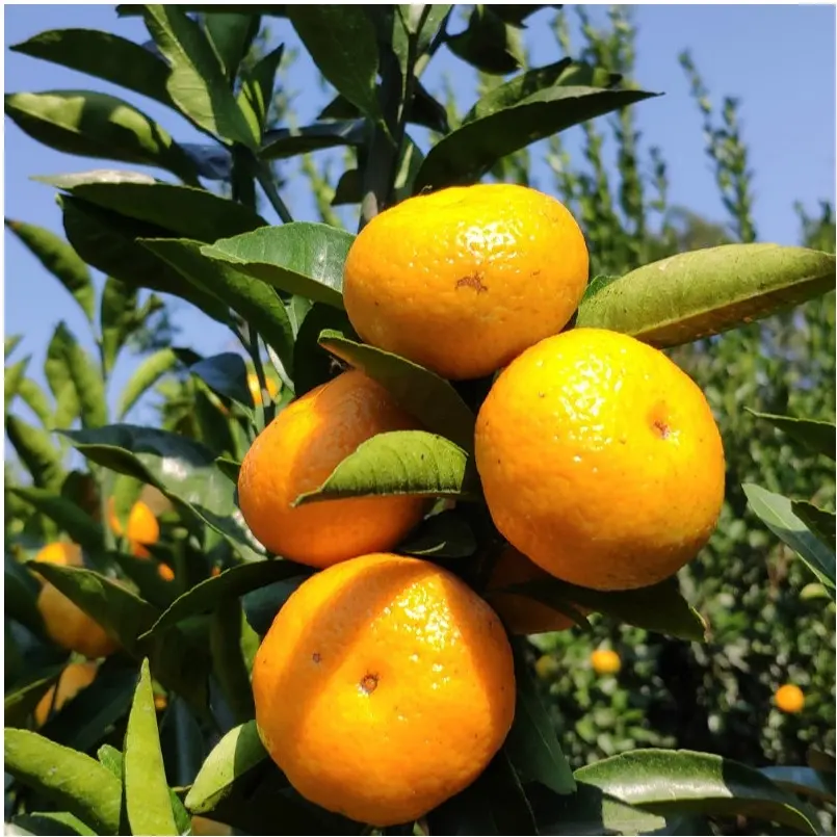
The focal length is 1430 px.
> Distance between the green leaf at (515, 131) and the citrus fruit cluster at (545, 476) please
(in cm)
13.6 centimetres
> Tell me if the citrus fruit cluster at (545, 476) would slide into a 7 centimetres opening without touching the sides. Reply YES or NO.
NO
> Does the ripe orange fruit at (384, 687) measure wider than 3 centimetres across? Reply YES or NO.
YES
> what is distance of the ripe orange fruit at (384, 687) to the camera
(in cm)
32.8 centimetres
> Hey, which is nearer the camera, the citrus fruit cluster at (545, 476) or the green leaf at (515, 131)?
the citrus fruit cluster
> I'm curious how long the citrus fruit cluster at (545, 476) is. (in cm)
14.8 centimetres
